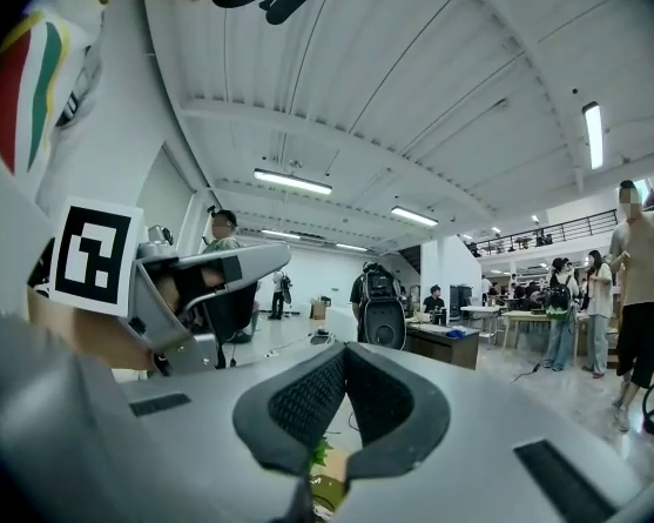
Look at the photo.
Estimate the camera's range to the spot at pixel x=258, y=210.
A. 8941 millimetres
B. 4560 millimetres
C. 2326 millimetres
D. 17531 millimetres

B

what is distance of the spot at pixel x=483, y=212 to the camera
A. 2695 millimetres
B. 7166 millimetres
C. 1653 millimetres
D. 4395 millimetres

A

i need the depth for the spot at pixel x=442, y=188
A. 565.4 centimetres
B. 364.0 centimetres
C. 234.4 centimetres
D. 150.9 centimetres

C

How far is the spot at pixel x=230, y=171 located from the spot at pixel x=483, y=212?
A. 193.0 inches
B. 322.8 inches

A

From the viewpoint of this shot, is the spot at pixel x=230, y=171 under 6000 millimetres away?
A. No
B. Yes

B

